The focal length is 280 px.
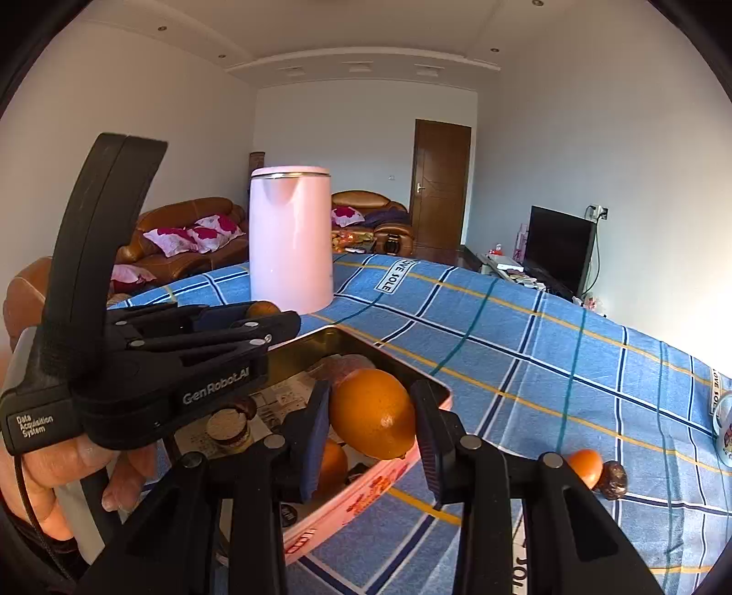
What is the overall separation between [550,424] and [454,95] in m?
4.749

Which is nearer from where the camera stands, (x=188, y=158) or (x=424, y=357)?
(x=424, y=357)

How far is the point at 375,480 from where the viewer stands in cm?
14.7

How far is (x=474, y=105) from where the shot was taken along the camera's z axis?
326.7 centimetres

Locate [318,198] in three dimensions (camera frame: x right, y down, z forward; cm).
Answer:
(-7.1, -16.1, 36.1)

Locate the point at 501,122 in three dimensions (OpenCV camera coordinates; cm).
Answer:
(159.9, -234.1, 254.2)

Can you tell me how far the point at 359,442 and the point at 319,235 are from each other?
1.103 ft

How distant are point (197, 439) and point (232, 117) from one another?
4.543 metres

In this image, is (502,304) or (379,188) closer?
(502,304)

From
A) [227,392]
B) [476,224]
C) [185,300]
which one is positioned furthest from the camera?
[476,224]

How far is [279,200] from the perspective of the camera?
1.101 feet

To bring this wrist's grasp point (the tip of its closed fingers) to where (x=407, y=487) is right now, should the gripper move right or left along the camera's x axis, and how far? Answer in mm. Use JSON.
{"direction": "right", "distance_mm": 26}

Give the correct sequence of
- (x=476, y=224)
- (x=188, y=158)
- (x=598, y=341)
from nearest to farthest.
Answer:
(x=598, y=341) → (x=188, y=158) → (x=476, y=224)

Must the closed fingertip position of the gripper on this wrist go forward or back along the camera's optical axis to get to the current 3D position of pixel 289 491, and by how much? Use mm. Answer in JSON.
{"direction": "back", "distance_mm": 69}

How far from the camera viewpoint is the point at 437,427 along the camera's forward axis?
0.265ft

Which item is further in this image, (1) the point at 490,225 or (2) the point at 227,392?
(1) the point at 490,225

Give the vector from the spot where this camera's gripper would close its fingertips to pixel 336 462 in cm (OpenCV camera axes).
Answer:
(-2.1, 5.6, 2.9)

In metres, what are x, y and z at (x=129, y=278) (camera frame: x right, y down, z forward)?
(-1.200, -0.186, 1.016)

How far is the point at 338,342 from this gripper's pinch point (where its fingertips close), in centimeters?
16.9

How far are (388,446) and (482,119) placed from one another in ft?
14.886

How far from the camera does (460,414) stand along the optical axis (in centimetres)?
23.9

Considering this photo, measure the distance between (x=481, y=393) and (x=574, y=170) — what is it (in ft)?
6.673

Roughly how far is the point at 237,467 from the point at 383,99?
4.669 meters

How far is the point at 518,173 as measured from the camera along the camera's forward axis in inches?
90.15

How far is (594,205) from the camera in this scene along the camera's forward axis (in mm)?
1212

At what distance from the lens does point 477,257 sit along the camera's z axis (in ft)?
11.862

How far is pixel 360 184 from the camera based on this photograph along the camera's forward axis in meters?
3.929
